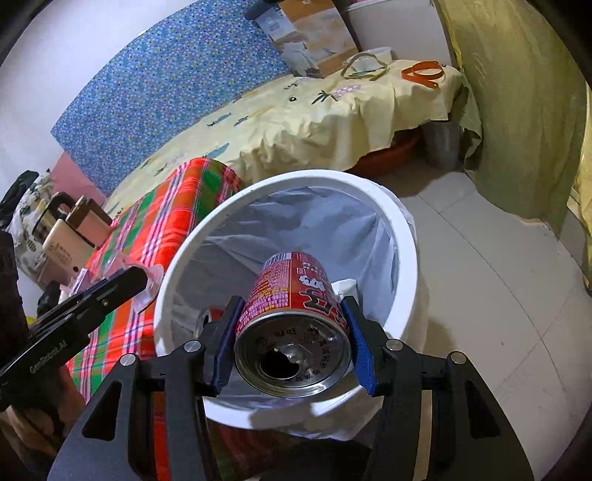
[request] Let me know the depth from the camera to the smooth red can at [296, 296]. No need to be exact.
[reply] Approx. 9 centimetres.
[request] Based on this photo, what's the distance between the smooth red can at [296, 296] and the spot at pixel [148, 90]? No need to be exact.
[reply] Approx. 161 centimetres.
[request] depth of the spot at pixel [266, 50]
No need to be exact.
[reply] Approx. 104 centimetres.
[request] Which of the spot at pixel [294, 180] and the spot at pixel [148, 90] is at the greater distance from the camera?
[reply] The spot at pixel [148, 90].
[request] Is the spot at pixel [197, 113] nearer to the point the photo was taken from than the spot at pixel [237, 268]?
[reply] No.
